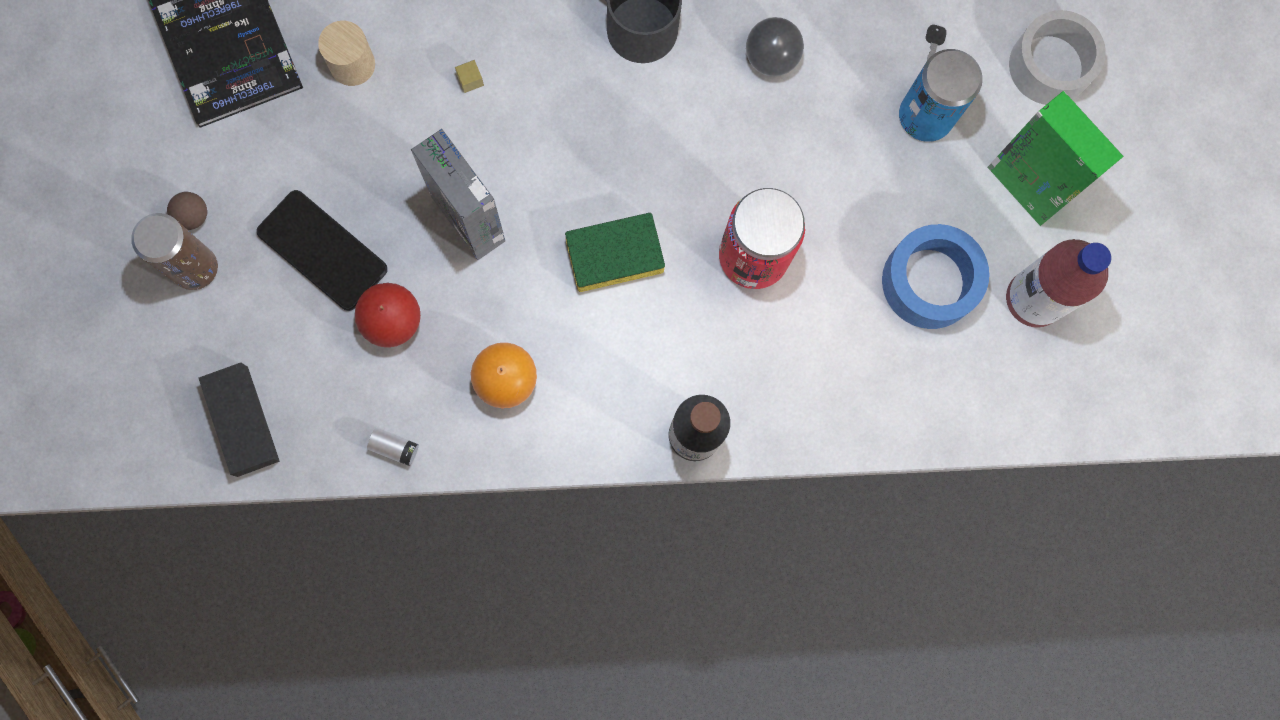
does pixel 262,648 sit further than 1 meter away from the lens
Yep

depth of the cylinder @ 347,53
About 1.47 meters

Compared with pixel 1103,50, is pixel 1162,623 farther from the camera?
Yep

